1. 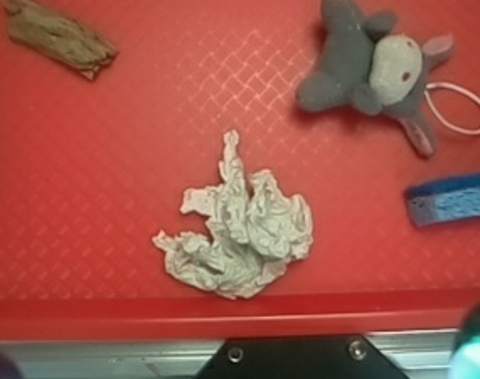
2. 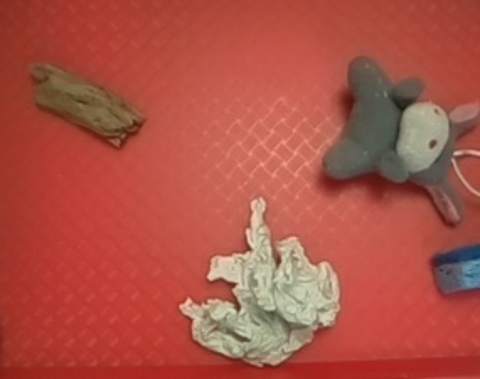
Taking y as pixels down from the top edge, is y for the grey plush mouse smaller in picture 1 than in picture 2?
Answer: Yes.
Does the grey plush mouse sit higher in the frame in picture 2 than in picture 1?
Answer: No.
